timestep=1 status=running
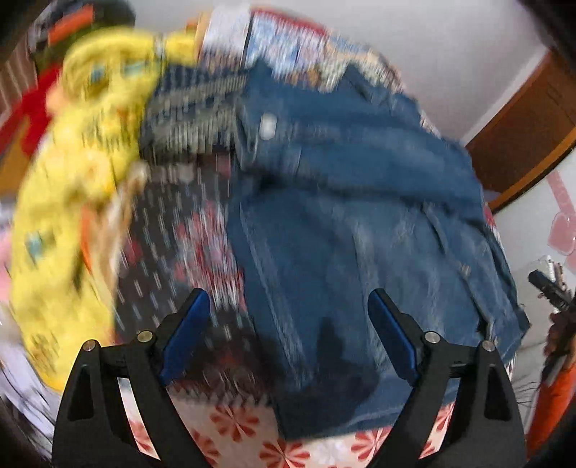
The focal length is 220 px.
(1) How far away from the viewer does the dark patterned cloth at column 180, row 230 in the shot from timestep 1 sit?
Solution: 18.8 cm
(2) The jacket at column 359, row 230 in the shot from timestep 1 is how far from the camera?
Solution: 19.3 cm
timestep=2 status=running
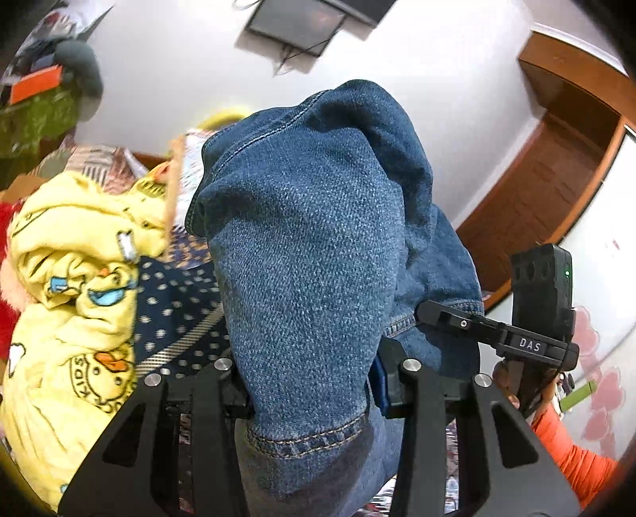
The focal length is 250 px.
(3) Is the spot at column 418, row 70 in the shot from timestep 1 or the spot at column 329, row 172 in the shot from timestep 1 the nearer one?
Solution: the spot at column 329, row 172 in the shot from timestep 1
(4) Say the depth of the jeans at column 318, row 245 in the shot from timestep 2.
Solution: 7.5 cm
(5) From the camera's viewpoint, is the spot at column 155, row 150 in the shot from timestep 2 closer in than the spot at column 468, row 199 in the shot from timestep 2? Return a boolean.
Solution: true
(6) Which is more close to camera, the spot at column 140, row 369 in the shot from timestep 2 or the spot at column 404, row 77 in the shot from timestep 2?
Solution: the spot at column 140, row 369 in the shot from timestep 2
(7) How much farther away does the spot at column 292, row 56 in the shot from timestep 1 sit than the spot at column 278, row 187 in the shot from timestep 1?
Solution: 21.4 cm
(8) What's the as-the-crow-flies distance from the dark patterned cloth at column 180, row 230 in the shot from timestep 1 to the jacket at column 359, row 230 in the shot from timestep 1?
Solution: 16.5 cm
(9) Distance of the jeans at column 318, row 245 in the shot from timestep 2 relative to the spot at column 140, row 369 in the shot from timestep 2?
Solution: 27.2 cm
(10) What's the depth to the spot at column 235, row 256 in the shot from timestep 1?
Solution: 18.9 cm
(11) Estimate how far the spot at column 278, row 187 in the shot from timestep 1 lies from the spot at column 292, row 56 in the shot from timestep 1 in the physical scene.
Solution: 44.8 cm
